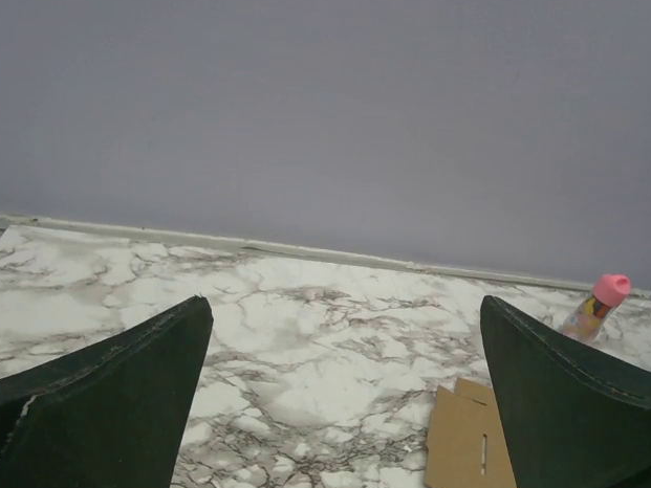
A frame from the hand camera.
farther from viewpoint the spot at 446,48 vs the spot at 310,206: The spot at 310,206.
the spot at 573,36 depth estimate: 560 millimetres.
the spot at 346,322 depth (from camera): 599 millimetres.
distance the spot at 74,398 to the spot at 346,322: 527 millimetres.
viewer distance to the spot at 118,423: 97 millimetres.
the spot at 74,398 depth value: 82 millimetres.
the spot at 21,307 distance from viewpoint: 499 millimetres.
